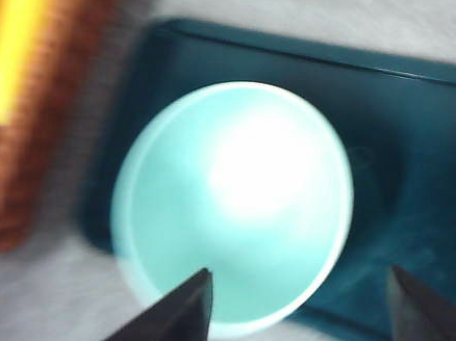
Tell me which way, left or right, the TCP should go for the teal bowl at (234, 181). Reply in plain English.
That's left.

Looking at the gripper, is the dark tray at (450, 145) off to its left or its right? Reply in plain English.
The answer is right.

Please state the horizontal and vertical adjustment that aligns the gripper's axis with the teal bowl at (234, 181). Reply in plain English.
Shift 0.039 meters to the left and 0.037 meters down.

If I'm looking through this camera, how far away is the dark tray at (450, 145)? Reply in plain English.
It's about 0.256 meters away.

